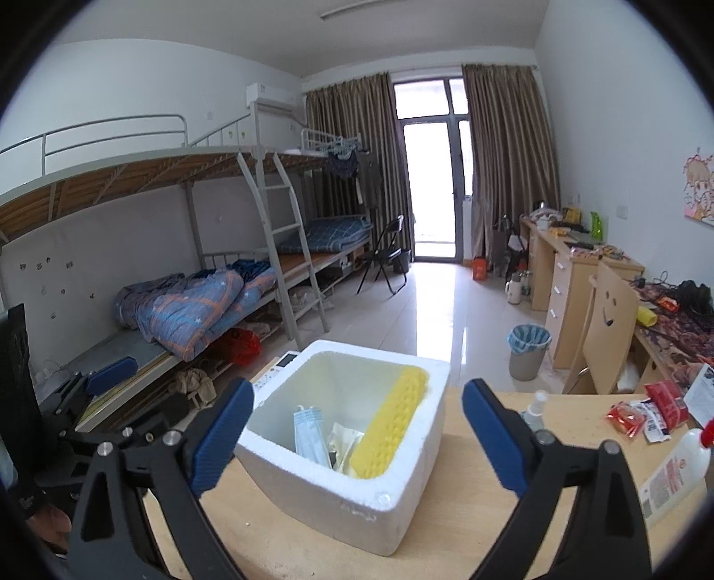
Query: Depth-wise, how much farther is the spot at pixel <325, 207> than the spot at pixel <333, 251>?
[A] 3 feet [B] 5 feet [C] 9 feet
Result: A
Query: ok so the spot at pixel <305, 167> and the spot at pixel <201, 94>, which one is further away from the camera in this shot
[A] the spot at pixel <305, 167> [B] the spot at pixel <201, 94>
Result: A
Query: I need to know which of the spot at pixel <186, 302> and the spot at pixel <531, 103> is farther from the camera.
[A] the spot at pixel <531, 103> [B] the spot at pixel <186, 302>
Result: A
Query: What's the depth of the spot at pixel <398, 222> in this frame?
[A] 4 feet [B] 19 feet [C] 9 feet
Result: C
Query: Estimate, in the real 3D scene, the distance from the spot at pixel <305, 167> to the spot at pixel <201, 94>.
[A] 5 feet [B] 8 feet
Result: A
